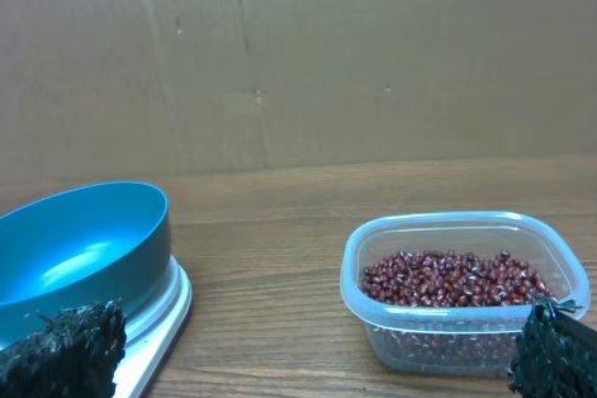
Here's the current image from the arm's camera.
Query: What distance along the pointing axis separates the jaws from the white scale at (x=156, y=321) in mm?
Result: ~179 mm
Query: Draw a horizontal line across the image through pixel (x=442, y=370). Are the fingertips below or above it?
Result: Above
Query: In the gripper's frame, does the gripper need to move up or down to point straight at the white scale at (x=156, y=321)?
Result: Down
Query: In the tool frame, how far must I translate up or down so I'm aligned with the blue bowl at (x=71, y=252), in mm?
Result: Down by 158 mm
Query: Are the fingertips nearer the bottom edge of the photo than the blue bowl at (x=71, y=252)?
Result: Yes
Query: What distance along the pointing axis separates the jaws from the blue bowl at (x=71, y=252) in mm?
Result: ~249 mm
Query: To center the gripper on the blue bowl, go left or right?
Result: Left
